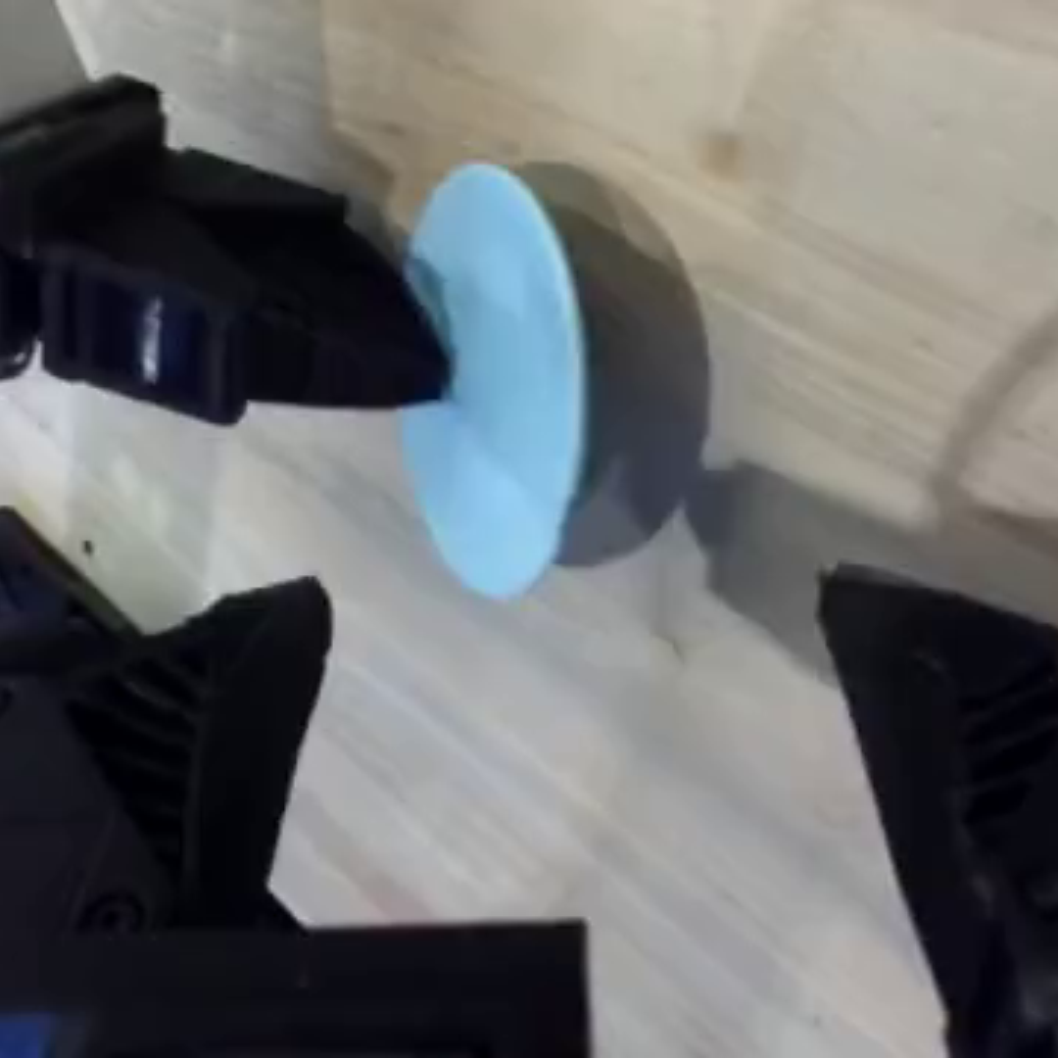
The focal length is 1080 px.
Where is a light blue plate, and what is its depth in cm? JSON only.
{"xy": [492, 442], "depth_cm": 29.8}
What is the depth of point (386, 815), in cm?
40.9
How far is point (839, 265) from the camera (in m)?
0.246
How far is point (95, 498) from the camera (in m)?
0.493
